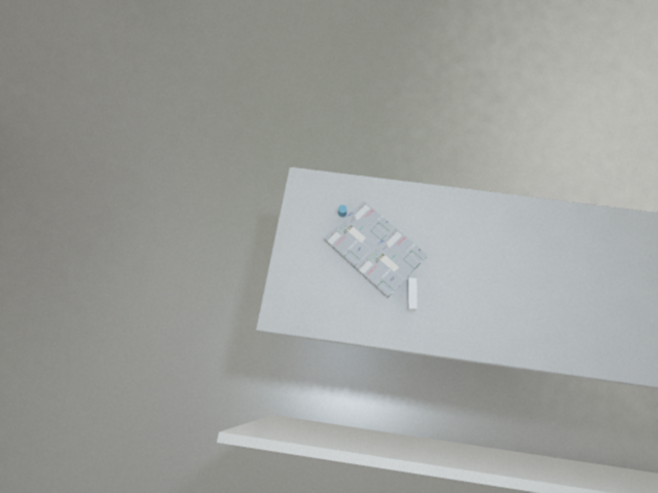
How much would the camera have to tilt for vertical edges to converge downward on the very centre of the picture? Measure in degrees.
~21 deg
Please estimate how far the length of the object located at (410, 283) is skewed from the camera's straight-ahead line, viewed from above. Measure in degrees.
~3 deg
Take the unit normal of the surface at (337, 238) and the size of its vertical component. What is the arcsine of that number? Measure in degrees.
~90 deg
